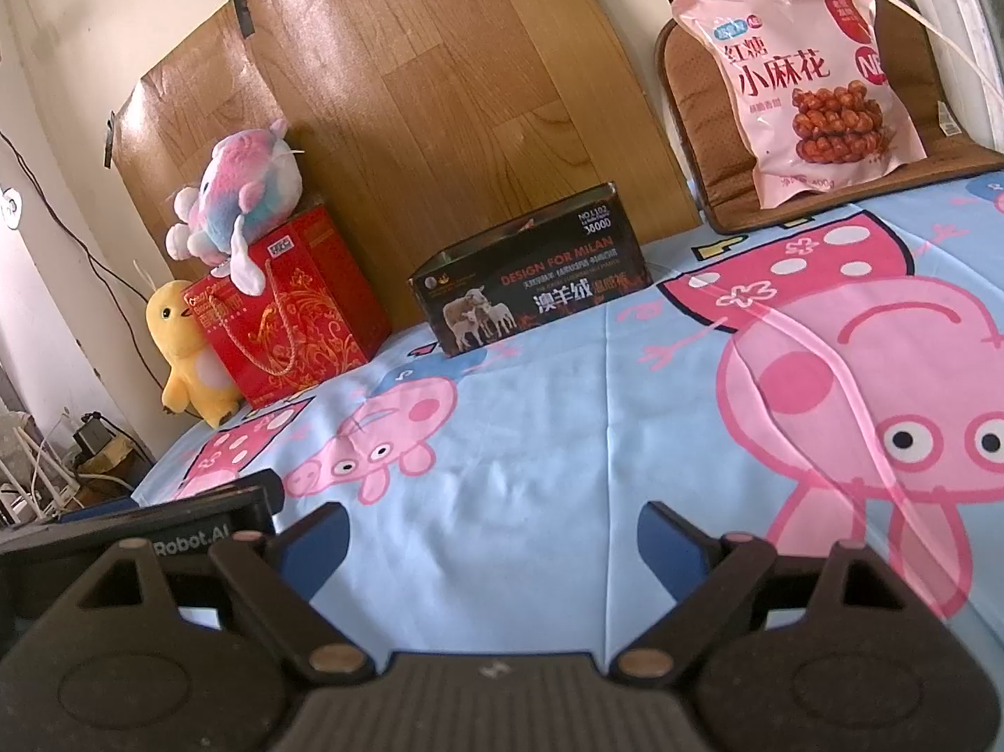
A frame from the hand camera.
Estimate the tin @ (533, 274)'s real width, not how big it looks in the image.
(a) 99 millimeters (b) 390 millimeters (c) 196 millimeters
(c) 196 millimeters
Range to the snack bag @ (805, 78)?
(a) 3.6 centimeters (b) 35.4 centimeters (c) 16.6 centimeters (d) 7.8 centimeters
(b) 35.4 centimeters
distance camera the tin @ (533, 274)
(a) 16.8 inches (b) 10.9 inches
(a) 16.8 inches
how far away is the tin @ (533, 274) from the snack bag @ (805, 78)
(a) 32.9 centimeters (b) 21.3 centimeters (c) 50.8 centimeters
(a) 32.9 centimeters
